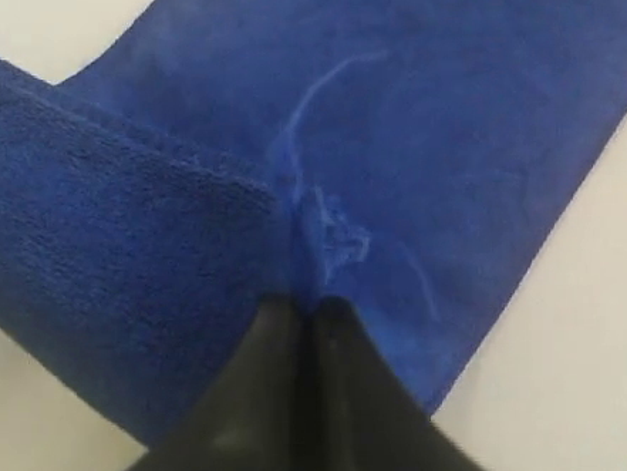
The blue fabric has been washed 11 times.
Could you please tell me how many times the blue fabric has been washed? The blue fabric has been washed 11 times.
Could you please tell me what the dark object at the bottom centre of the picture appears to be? It appears to be the tips of the gripper's fingers.
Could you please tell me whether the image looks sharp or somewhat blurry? Somewhat blurry and soft.
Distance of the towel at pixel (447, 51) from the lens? Approx. 0.414 m.
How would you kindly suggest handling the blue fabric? Gently, without snagging loose threads.
